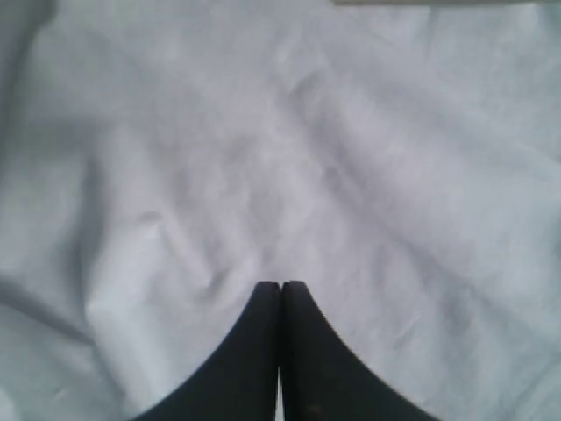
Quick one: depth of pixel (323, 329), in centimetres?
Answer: 9.0 cm
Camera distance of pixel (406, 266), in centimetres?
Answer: 17.7 cm
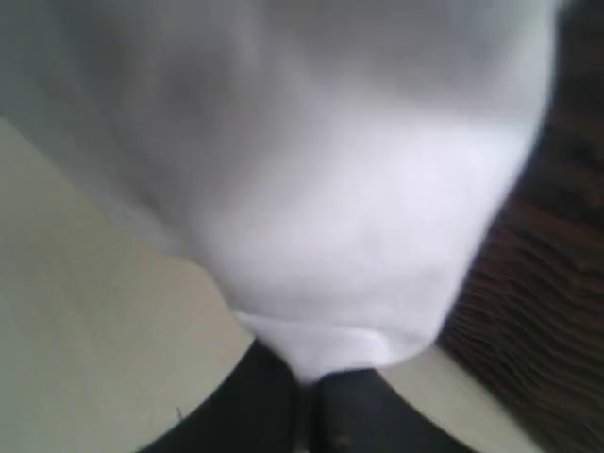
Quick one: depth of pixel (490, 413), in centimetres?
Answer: 26.7 cm
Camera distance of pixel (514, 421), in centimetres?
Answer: 26.2 cm
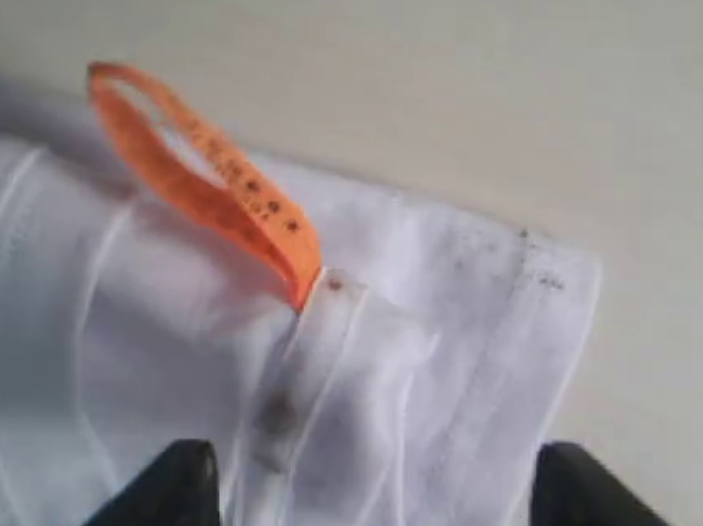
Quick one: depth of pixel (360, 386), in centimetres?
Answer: 17.3 cm
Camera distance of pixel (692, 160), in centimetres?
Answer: 20.1 cm
